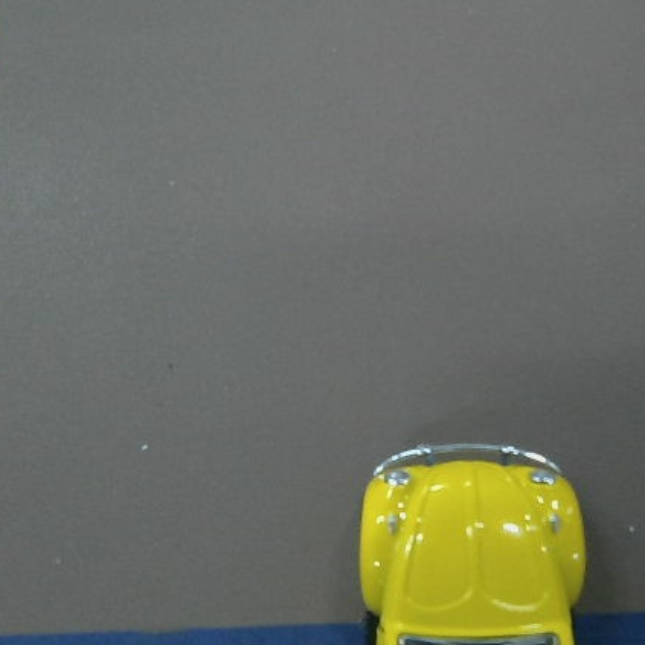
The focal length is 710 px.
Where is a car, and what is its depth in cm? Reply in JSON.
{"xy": [471, 560], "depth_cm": 13.2}
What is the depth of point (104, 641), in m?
0.165
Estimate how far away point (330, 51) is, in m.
0.207
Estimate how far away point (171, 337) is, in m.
0.184
